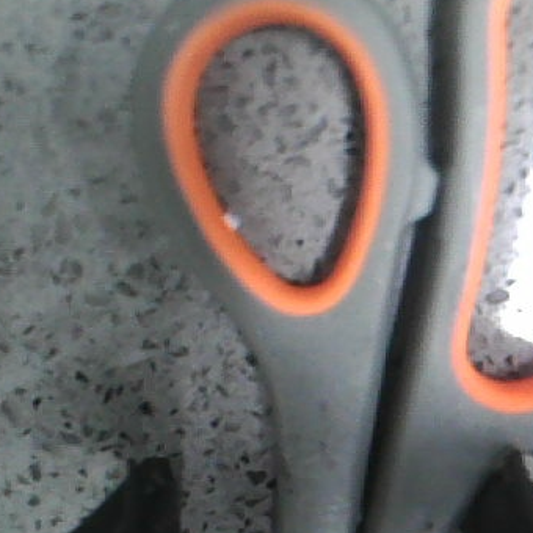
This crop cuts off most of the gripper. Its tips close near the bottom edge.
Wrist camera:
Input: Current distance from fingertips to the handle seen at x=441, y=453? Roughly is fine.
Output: Roughly 2 centimetres.
